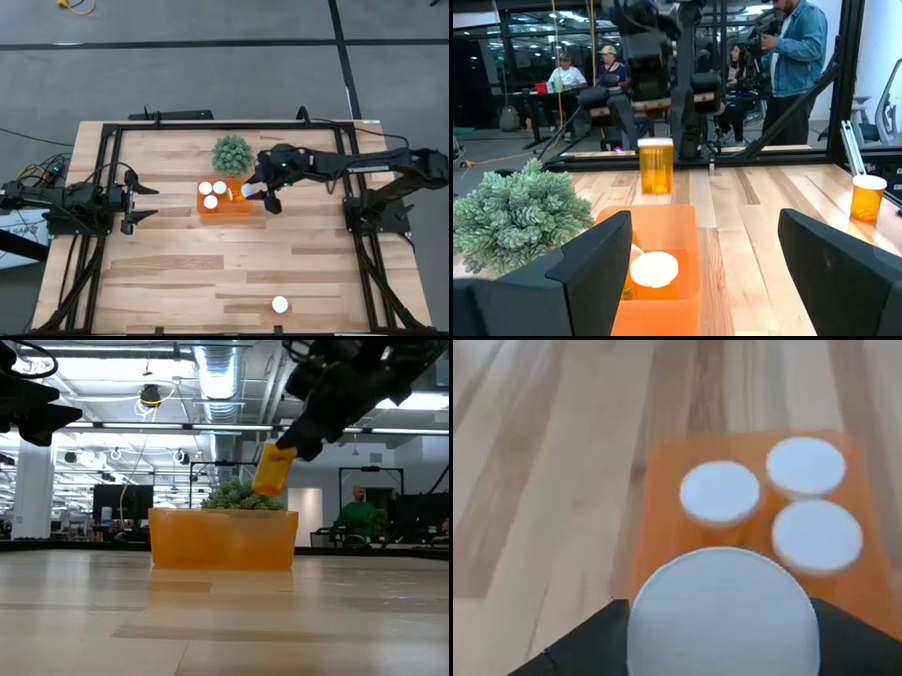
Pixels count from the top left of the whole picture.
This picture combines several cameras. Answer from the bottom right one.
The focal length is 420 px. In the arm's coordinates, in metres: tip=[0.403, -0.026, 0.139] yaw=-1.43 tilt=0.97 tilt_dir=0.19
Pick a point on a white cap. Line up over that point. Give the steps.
White cap: pixel (725, 646)
Spot straight below the gripper: (716, 615)
Error right in the image ~ 0.001 m
Error up in the image ~ -0.012 m
Image right, in the arm's axes = (cos(yaw), sin(yaw)) = (cos(-1.43), sin(-1.43)) = (0.140, -0.990)
Image up, in the arm's axes = (-sin(yaw), cos(yaw)) = (0.990, 0.140)
Move = error right * image right + error up * image up = 0.001 * (0.140, -0.990) + (-0.012) * (0.990, 0.140) = (-0.012, -0.003) m
New position = tip + move = (0.403, -0.026) + (-0.012, -0.003) = (0.391, -0.029) m
Length of the move = sqrt((-0.012)**2 + (-0.003)**2) = 0.012 m
Lined up before the move (within 0.02 m)? 0.012 < 0.02, so yes
